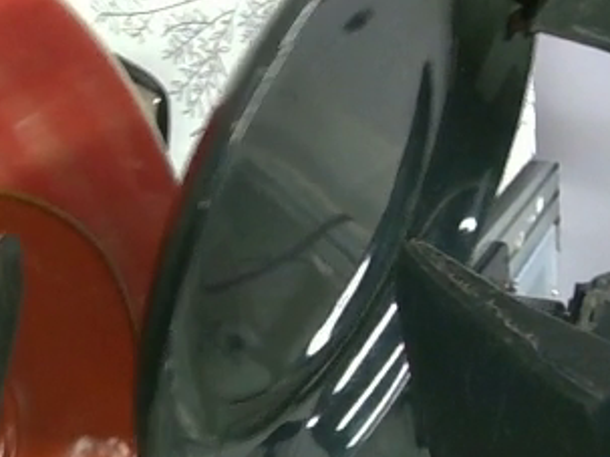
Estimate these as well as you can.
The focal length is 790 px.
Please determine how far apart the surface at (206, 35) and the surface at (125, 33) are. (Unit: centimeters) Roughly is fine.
5 centimeters.
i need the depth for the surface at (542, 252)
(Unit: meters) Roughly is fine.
0.80 meters.
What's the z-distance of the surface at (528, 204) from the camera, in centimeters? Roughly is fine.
74 centimeters.
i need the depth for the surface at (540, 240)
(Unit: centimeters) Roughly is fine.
79 centimeters.
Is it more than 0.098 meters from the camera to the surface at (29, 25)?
Yes.
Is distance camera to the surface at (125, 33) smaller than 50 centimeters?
Yes.
